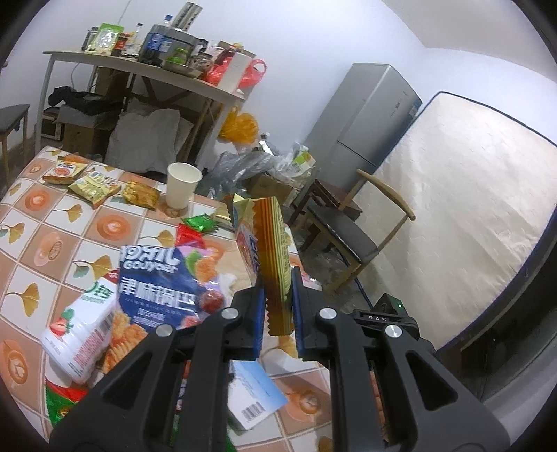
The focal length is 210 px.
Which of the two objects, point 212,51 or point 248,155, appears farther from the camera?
point 248,155

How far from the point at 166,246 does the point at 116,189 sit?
0.602 ft

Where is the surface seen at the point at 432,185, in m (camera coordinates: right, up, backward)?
(1.107, 0.264, -1.254)

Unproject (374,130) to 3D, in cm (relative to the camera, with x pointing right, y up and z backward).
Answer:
(83.8, 80.6, -164.6)

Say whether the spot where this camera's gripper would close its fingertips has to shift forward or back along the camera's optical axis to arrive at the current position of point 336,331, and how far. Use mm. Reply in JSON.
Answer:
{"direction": "back", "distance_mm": 66}

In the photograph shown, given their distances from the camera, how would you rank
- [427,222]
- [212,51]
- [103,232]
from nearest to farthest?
[103,232] → [212,51] → [427,222]

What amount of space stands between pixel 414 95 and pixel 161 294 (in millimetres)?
2279

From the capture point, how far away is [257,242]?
0.322 feet

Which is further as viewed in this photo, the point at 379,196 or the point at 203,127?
the point at 379,196

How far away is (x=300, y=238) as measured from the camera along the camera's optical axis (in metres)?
1.634

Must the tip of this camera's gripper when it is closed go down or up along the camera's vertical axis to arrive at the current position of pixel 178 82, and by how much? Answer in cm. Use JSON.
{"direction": "up", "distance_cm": 58.5}

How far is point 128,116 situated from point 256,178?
3.289 ft

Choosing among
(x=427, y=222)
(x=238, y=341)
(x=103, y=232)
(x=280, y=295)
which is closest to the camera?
(x=238, y=341)

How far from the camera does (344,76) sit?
6.029ft

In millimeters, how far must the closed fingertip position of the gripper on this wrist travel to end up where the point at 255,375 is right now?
173

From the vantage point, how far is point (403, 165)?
4.989ft

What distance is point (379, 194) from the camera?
1.644m

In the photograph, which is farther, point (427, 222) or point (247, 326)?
point (427, 222)

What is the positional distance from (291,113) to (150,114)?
1.435 metres

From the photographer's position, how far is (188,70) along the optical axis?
1.936ft

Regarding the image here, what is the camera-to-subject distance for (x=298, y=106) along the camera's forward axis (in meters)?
2.013

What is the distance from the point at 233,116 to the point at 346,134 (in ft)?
3.152

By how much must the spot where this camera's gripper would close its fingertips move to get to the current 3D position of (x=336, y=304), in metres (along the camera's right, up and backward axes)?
(0.346, -0.478, -1.085)

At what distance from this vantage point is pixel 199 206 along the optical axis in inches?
19.05

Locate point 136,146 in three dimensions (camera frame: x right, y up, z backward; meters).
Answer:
(-0.921, 0.481, -1.086)

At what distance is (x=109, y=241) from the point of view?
27.2cm

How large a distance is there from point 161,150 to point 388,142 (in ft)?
6.270
